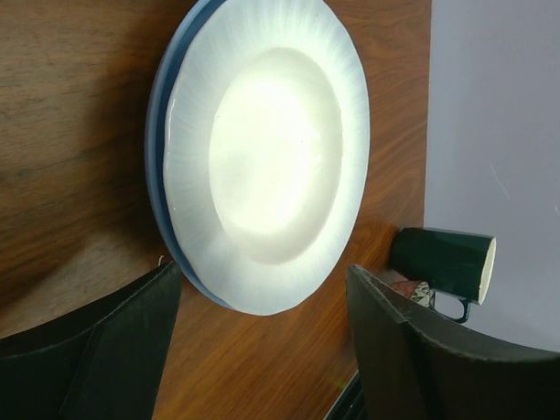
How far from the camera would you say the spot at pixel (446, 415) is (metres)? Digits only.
0.062
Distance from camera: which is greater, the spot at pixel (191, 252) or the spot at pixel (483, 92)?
spot at pixel (483, 92)
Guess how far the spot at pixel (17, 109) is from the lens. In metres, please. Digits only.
0.134
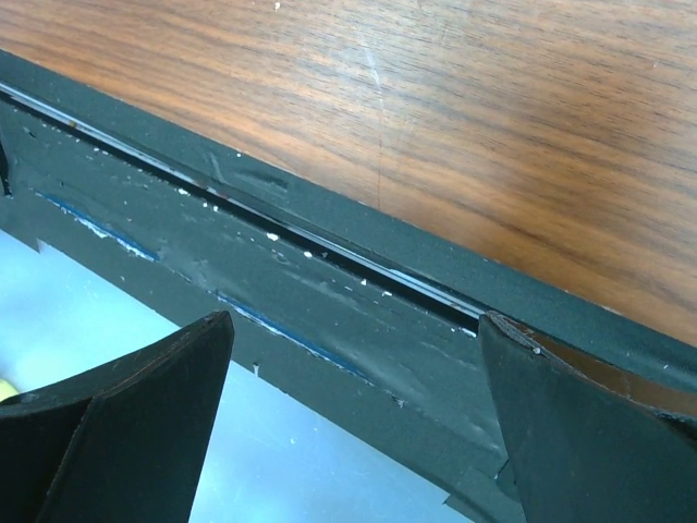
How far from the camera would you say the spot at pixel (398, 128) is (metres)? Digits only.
0.176
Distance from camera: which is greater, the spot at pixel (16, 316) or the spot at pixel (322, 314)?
spot at pixel (16, 316)
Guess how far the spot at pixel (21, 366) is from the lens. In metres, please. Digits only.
0.539
